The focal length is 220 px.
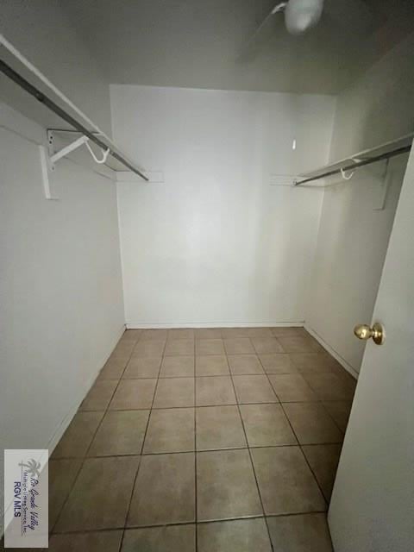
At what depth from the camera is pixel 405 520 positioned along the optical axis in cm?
54

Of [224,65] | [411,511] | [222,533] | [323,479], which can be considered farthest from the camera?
[224,65]

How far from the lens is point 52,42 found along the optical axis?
3.89 feet

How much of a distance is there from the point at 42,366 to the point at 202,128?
2262 millimetres

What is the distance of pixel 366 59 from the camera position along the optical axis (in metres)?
1.61

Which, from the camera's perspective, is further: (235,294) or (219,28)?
(235,294)

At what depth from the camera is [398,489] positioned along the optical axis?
22.2 inches

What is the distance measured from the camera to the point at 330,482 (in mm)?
1121

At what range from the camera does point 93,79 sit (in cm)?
167

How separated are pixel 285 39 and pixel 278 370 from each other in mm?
2398

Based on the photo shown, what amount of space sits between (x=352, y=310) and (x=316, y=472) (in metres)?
1.23

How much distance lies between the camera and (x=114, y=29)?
139 centimetres

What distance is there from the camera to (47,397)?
1204 millimetres

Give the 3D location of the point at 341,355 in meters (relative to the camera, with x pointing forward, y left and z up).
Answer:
(2.05, -1.24, -0.73)

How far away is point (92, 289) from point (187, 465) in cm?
132

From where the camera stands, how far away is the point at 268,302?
2.60 metres

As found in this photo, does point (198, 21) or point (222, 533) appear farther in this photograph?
point (198, 21)

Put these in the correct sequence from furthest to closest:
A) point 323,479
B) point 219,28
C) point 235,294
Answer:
1. point 235,294
2. point 219,28
3. point 323,479

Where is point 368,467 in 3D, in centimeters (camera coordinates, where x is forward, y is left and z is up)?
(69, -50, -59)

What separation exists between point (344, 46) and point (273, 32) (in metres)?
0.54

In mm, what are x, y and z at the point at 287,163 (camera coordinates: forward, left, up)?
(2248, -813, 1135)

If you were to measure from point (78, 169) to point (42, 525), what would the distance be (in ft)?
6.13

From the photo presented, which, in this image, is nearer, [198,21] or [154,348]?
[198,21]
